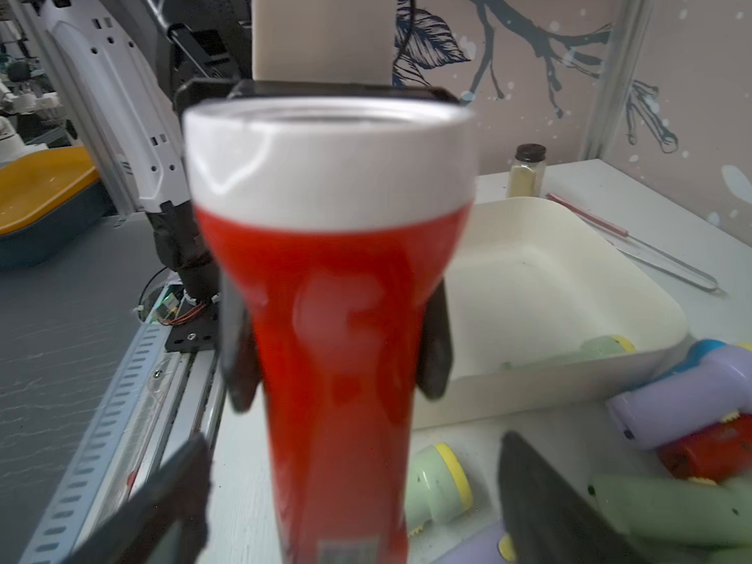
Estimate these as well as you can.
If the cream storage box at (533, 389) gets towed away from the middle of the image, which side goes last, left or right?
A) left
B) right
A) left
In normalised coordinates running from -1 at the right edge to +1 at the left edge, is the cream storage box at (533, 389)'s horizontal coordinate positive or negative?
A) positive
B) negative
B) negative
